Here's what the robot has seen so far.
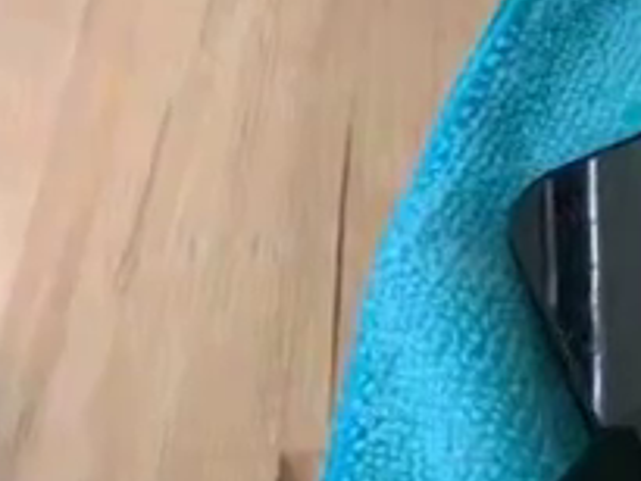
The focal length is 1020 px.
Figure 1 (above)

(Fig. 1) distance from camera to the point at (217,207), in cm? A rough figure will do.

That's 15 centimetres.

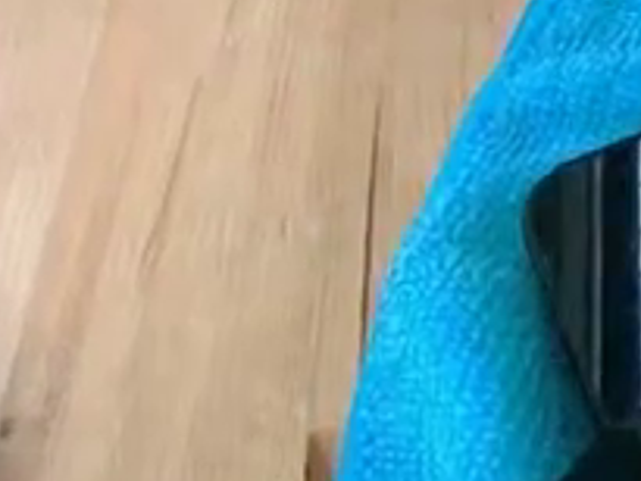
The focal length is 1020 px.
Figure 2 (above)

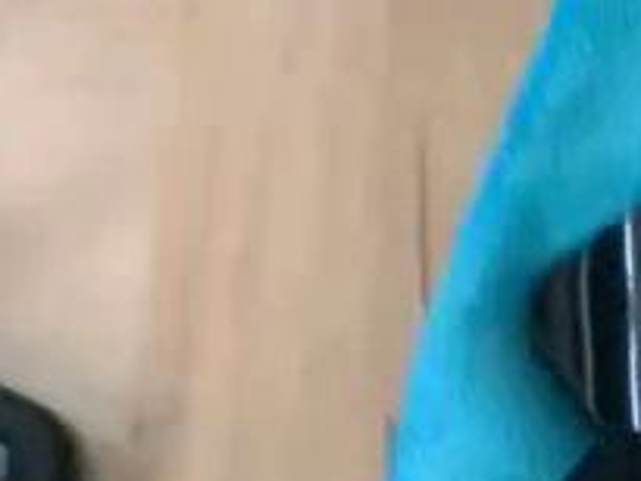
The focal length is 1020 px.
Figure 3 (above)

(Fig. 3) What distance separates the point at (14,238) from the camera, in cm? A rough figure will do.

The depth is 22 centimetres.

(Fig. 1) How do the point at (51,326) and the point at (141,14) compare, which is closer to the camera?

The point at (51,326).

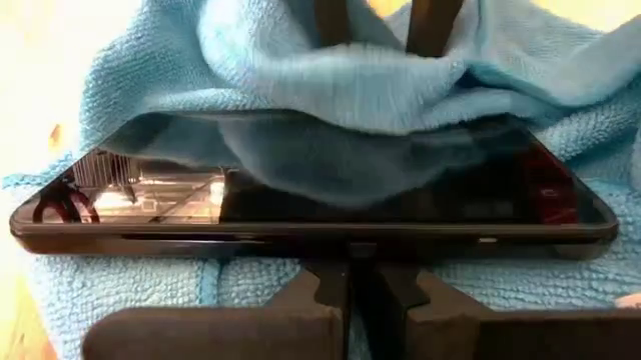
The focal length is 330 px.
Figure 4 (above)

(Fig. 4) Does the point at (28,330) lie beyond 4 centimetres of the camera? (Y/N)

Y

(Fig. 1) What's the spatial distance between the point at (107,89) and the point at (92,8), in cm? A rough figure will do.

Close to 2 centimetres.

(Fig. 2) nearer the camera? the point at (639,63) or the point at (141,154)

That would be the point at (639,63).

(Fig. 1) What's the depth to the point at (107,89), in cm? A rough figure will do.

Depth: 17 centimetres.

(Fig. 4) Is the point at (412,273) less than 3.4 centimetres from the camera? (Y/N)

N

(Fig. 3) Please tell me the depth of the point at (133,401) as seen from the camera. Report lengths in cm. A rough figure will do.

It's 19 centimetres away.

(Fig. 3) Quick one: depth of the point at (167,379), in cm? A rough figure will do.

Roughly 19 centimetres.

